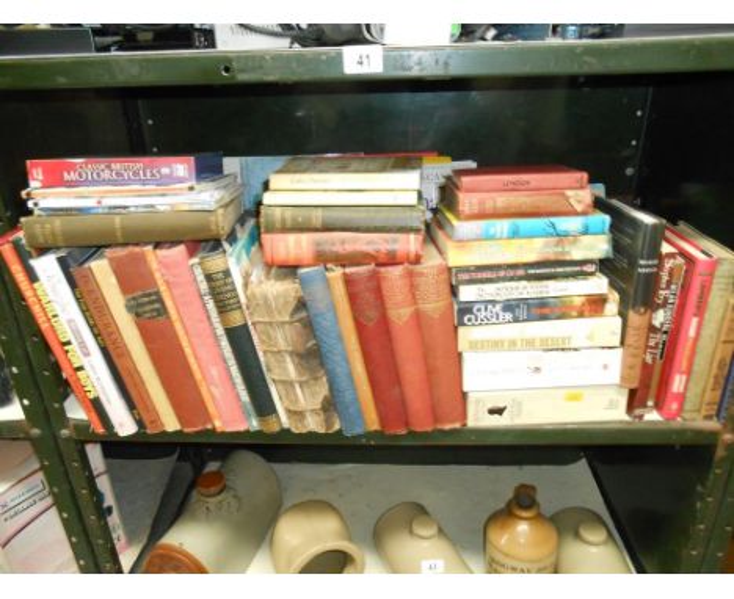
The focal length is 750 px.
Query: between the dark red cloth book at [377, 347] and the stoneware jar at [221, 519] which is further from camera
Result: stoneware jar
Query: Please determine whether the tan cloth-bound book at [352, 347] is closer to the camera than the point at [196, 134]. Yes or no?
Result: yes
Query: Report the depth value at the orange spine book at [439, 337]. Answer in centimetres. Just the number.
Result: 93
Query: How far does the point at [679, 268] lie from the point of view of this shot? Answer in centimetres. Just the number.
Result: 92
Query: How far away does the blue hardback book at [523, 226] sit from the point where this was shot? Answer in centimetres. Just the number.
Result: 91
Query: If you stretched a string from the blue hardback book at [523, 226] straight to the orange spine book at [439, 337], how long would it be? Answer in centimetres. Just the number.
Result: 17
